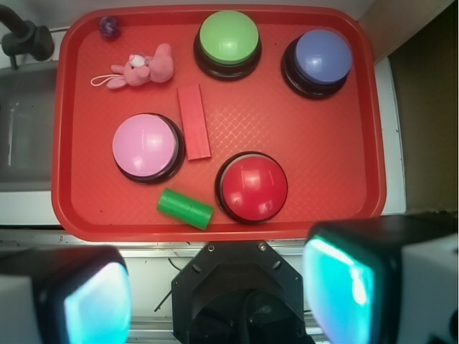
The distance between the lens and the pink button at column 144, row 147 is 26.2 centimetres.
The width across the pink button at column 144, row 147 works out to 7.2 centimetres.
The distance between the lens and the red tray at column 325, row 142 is 30.1 centimetres.
